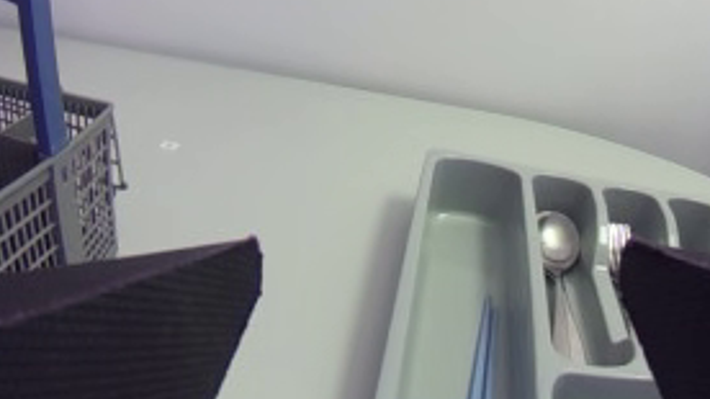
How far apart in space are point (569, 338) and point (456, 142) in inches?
13.18

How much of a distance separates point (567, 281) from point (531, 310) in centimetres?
11.9

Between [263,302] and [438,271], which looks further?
[438,271]

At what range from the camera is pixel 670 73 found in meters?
0.740

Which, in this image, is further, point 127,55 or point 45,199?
point 127,55

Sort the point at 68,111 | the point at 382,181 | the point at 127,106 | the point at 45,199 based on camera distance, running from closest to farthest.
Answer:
1. the point at 45,199
2. the point at 68,111
3. the point at 382,181
4. the point at 127,106

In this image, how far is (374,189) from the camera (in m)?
0.559

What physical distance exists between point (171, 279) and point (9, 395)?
3.3 cm

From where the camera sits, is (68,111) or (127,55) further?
(127,55)

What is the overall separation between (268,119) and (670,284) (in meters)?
0.607

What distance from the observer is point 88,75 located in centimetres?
70.8

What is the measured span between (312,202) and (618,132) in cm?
51.0

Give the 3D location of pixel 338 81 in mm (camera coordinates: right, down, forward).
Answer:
(-25, -165, 814)

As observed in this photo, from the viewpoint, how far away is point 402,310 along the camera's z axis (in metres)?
0.338

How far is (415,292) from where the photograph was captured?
362 mm

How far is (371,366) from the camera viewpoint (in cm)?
35.9

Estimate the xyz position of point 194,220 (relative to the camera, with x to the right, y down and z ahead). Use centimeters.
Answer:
(-13.3, 2.0, 47.3)

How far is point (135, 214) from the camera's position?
46.4 cm

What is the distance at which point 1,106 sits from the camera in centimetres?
37.1

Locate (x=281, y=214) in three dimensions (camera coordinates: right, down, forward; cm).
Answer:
(-6.3, 1.4, 49.9)

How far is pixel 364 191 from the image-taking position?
1.814 ft

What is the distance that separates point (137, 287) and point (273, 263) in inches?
14.62

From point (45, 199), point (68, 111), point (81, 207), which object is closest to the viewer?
point (45, 199)
